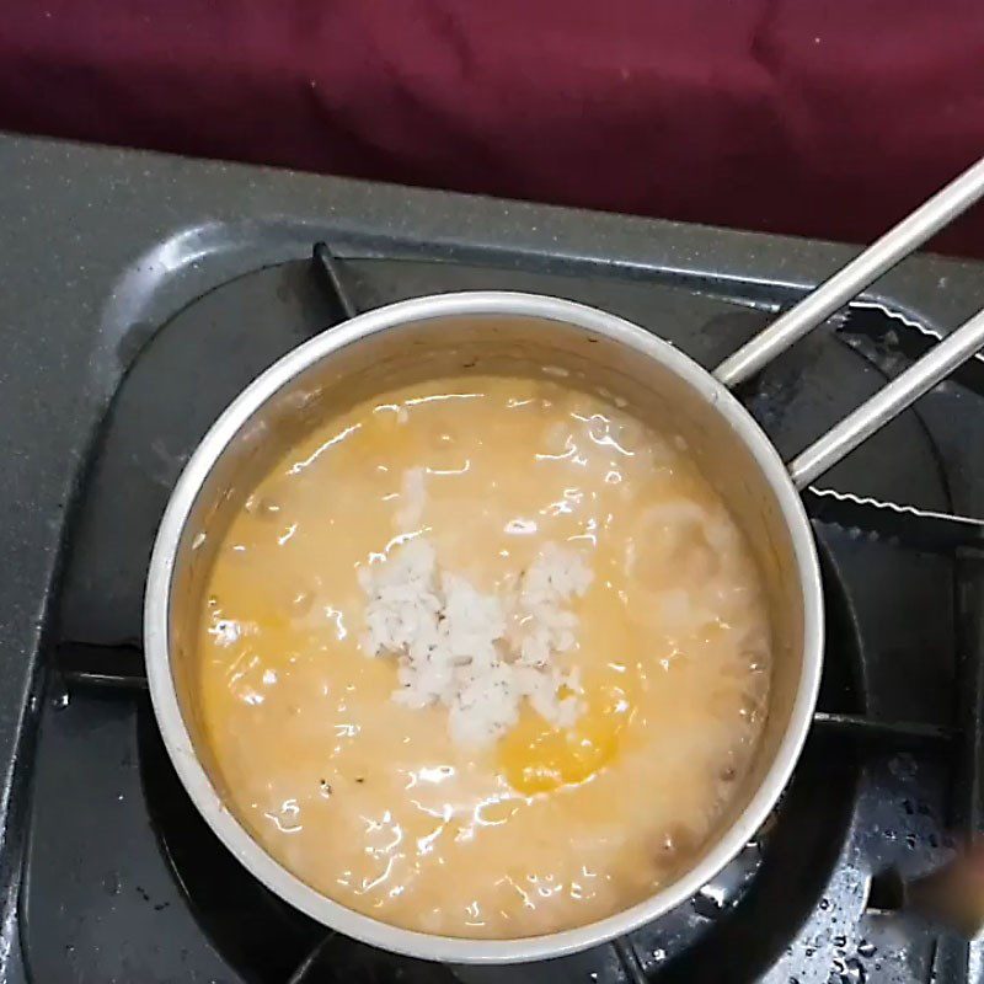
What would you say the width of the pot rim is in inches? Round it. Don't use digits.
six inches

Give your best guess for how wide the silver pot body is. I need it in inches. Round it. Don't use digits.
six inches

Which one is farther, camera-wise: the silver pot body or the pot rim?
the silver pot body

